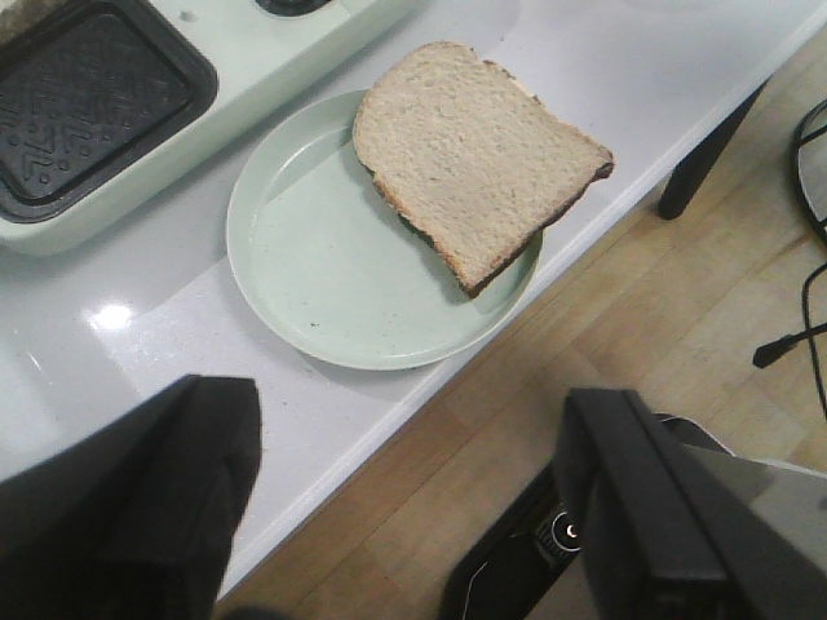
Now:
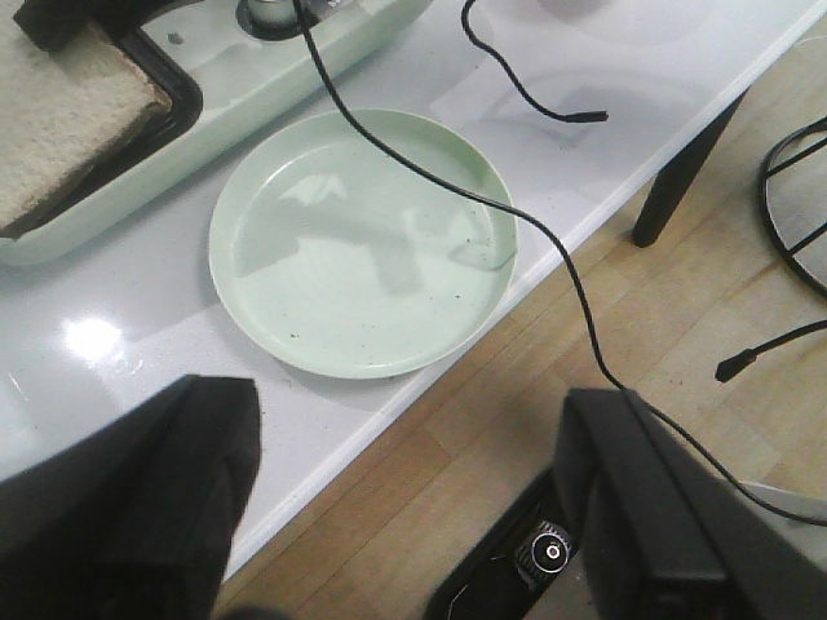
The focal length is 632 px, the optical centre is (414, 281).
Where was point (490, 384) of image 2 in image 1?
[511, 360]
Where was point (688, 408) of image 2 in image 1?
[712, 385]
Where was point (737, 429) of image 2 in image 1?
[763, 406]
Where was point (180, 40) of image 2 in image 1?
[194, 18]
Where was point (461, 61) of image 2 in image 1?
[488, 31]
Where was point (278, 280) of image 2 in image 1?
[298, 267]
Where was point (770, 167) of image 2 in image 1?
[804, 135]
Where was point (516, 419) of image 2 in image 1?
[537, 395]
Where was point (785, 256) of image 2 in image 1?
[816, 228]
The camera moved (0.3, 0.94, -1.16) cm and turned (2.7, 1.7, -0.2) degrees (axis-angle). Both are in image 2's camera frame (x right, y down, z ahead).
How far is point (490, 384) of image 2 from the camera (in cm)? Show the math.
Same point in image 1: (511, 360)
Lens distortion: small
With the camera's turn undone = (511, 360) rotated by (-2.7, -1.7, 0.2) degrees = (492, 390)
Shift in y = 390 - 384 = 6 px, too small to triangulate
Estimated depth ≈ 115.6 cm
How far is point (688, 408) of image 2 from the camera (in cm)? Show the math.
Same point in image 1: (712, 385)
Lens distortion: small
With the camera's turn undone = (712, 385) rotated by (-2.7, -1.7, 0.2) degrees = (691, 415)
Shift in y = 415 - 408 = 7 px, too small to triangulate
Estimated depth ≈ 114.7 cm
